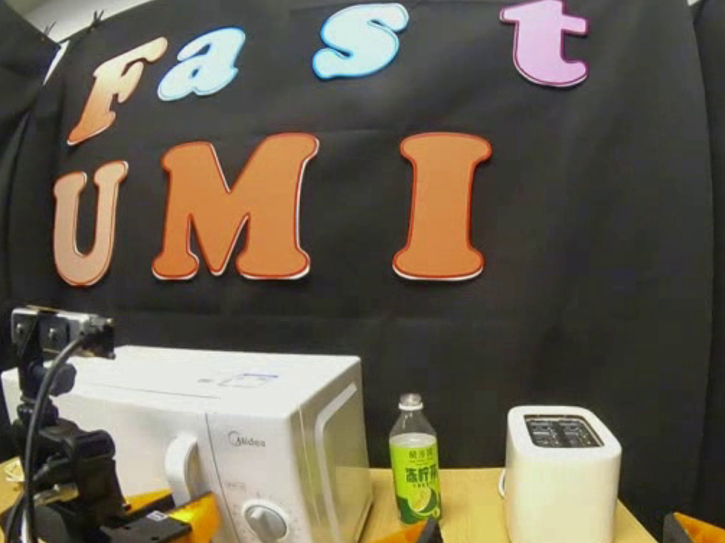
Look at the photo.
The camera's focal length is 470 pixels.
Which is nearer in depth, the green-labelled bottle at pixel (410, 476) or the toaster at pixel (559, 480)? The toaster, it seems.
Depth of the microwave at pixel (254, 440) from the viewer? Depth: 35.8 cm.
How far from the camera would you say pixel (424, 304) is? It's about 82.8 cm away.
